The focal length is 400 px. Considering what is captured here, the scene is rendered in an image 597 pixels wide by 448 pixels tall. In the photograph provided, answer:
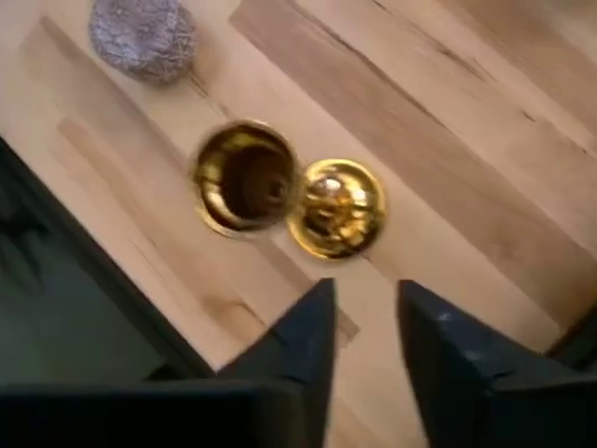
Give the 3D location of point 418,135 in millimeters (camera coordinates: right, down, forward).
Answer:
(77, -57, 255)

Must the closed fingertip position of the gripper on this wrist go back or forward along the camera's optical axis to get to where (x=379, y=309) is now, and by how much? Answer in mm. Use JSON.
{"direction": "forward", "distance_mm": 151}

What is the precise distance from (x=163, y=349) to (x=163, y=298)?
1.46 inches

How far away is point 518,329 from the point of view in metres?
0.23

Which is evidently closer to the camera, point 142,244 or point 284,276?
point 284,276

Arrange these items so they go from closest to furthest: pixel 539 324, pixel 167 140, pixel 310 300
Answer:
pixel 310 300, pixel 539 324, pixel 167 140

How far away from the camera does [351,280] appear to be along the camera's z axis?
0.869 feet

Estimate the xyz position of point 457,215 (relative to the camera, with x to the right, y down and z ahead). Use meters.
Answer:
(0.100, -0.005, 0.247)

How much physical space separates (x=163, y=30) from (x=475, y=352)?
0.27 meters

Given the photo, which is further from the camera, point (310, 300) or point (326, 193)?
point (326, 193)

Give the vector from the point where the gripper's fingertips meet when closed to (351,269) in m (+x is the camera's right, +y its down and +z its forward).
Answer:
(0.015, 0.011, 0.157)

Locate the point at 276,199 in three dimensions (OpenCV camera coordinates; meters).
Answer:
(-0.014, -0.016, 0.267)

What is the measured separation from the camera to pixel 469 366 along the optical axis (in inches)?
2.39

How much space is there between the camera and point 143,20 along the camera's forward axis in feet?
0.88

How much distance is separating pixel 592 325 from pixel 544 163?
3.91 inches

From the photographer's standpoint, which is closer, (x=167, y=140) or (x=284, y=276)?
(x=284, y=276)

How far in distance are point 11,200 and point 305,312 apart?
1.188ft

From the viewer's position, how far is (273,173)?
266 mm

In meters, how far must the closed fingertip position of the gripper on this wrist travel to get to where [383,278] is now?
0.16

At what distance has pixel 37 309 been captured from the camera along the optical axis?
37.0cm

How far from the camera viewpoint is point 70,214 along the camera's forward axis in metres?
0.33

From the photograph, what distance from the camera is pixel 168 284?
0.30 meters

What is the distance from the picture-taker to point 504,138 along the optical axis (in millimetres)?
240

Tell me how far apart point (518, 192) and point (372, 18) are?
5.83 inches

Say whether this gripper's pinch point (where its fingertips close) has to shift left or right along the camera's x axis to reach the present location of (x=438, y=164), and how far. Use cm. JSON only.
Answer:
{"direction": "right", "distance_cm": 6.9}

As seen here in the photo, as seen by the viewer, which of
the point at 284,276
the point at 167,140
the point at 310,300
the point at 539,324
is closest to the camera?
the point at 310,300

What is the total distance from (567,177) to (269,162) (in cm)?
18.4
